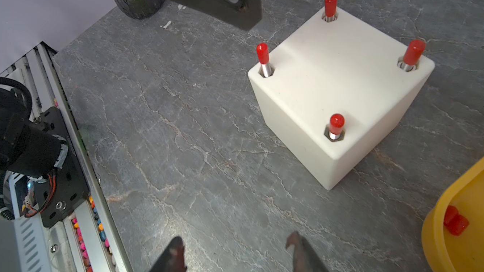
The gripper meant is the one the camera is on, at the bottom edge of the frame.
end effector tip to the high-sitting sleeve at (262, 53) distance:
14.6 cm
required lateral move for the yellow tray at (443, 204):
right
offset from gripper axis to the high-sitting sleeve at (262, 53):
right by 2.0 cm, up by 4.0 cm
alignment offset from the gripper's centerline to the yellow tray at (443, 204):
right by 15.5 cm, down by 5.1 cm
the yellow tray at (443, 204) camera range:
18.4 cm
